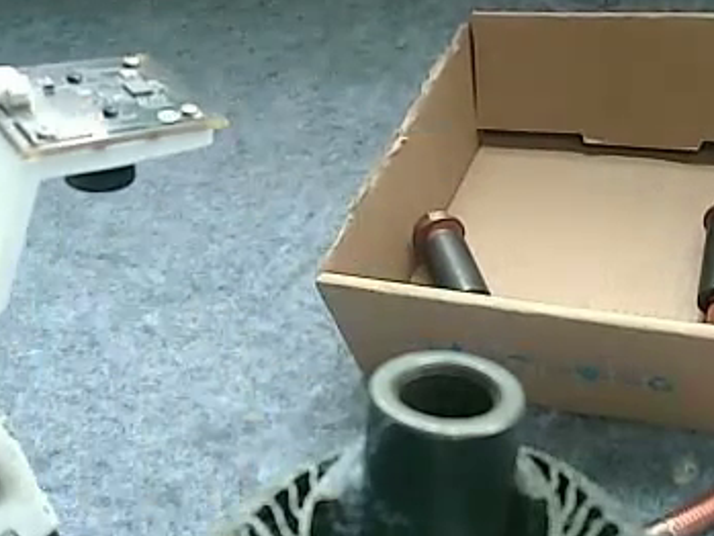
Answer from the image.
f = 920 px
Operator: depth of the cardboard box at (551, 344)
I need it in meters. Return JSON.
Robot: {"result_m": 0.276}
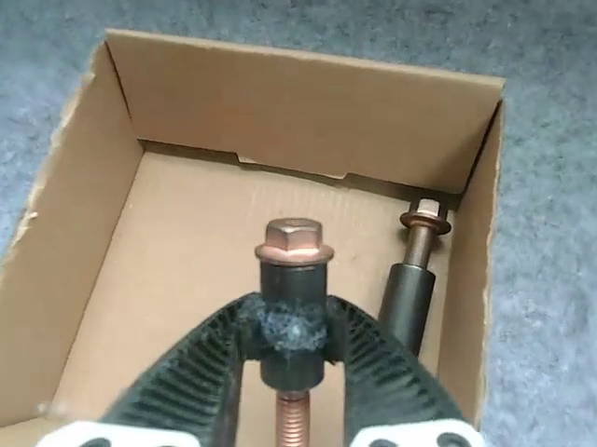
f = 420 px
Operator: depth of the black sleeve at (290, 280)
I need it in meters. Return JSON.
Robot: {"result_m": 0.104}
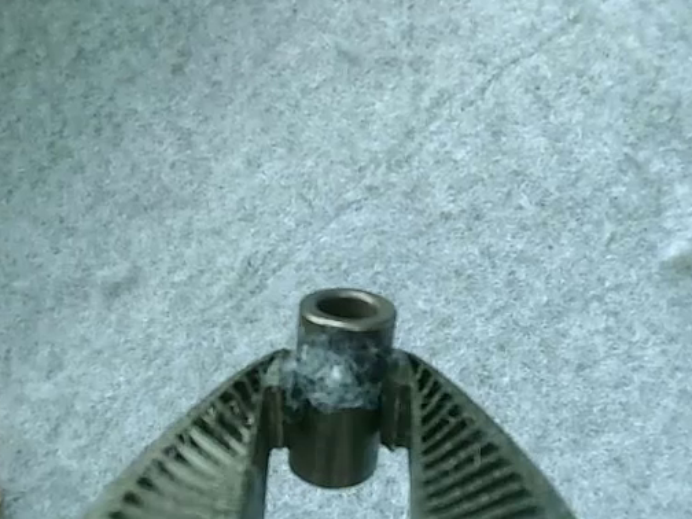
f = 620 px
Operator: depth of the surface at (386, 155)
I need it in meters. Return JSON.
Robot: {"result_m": 0.232}
